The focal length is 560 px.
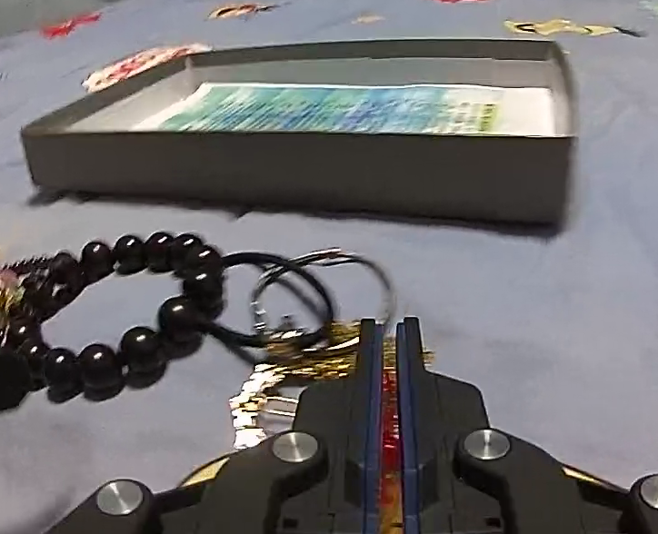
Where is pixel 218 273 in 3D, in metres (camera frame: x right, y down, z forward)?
(-0.036, 0.003, 0.182)

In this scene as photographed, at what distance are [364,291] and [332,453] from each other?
10.6cm

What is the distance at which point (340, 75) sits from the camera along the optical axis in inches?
15.39

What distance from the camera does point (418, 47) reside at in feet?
1.188

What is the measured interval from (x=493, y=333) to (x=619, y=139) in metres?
0.168

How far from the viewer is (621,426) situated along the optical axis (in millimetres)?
125

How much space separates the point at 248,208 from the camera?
243 millimetres

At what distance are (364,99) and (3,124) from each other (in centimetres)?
33.6

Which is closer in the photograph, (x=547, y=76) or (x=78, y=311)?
(x=78, y=311)

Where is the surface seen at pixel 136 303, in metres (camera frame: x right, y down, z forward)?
(-0.070, 0.014, 0.196)

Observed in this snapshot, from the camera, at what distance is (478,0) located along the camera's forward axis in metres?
0.714

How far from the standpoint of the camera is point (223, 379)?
0.164 m

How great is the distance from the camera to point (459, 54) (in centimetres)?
35.5

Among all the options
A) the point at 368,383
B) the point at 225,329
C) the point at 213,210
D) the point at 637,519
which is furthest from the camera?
the point at 213,210

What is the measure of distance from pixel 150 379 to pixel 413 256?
10.0cm

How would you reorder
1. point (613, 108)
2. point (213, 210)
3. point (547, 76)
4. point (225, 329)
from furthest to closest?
1. point (547, 76)
2. point (613, 108)
3. point (213, 210)
4. point (225, 329)

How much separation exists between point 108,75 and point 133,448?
48.6cm

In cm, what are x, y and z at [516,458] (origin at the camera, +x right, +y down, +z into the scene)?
(2.7, 3.0, 7.8)

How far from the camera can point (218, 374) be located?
0.165 m

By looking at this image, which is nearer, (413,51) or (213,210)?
(213,210)

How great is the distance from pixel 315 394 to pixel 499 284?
0.102 metres

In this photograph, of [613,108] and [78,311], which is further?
[613,108]

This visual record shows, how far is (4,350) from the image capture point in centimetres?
11.2
